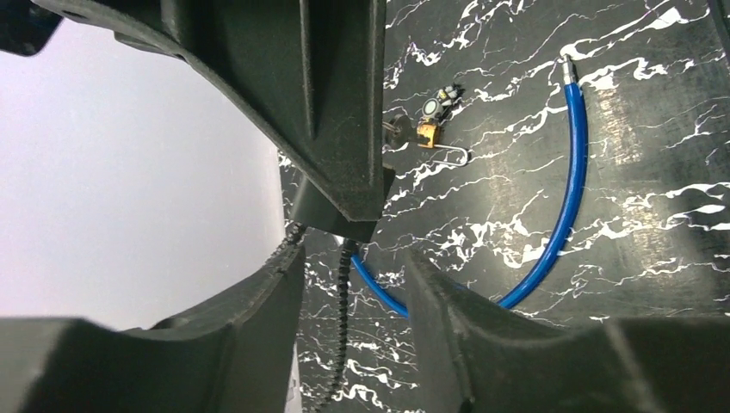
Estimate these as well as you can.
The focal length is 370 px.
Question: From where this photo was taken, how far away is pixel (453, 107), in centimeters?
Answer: 47.9 cm from the camera.

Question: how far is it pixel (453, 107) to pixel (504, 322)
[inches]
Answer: Approximately 17.4 in.

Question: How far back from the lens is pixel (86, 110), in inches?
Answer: Maybe 25.1 in.

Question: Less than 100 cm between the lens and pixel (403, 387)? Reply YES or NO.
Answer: YES

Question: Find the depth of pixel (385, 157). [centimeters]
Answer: Somewhere near 57.1 cm.

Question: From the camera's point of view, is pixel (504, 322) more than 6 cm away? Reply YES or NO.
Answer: YES

